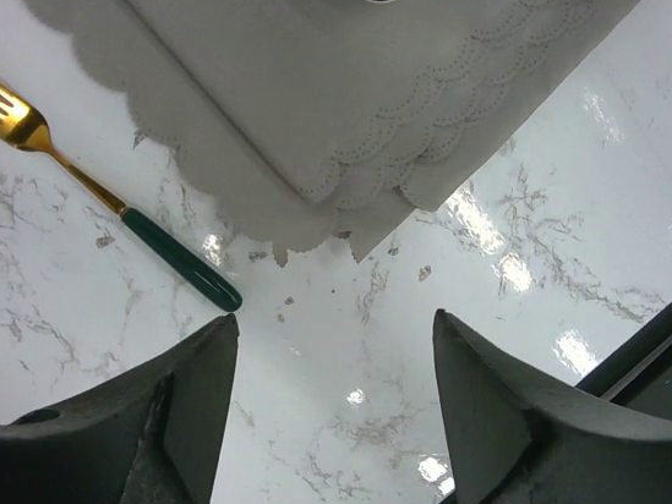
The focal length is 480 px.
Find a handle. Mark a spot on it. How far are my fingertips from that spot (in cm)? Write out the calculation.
Where the fingertips would meet: pixel (333, 324), depth ≈ 14.9 cm
Handle: pixel (173, 251), depth ≈ 26.8 cm
Ahead = object depth − fingertip depth = 26.8 − 14.9 = 11.9 cm
Right of the fingertips ≈ -9.1 cm
Down from the fingertips ≈ -2.6 cm
Straight-line distance = √(ahead² + right² + down²) = √(11.9² + (-9.1)² + (-2.6)²) = 15.2 cm
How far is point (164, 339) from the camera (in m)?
0.285
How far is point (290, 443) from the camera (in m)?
0.311
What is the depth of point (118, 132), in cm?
26.0
